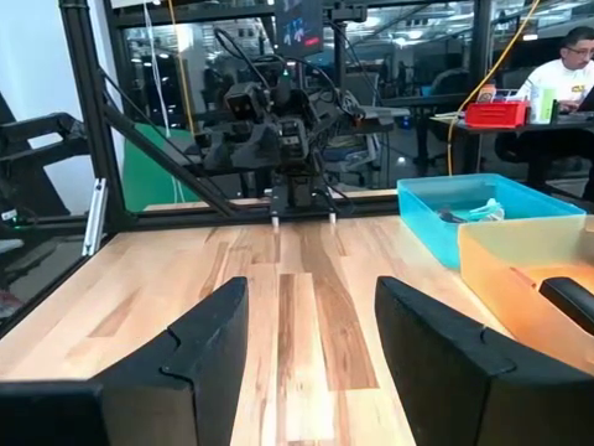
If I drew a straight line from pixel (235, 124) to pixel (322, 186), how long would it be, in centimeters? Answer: 22.4 centimeters
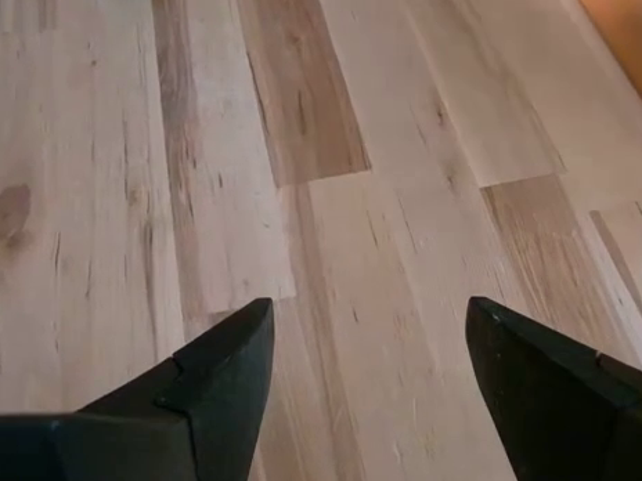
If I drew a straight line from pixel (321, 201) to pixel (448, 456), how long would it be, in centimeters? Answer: 10.9 centimeters
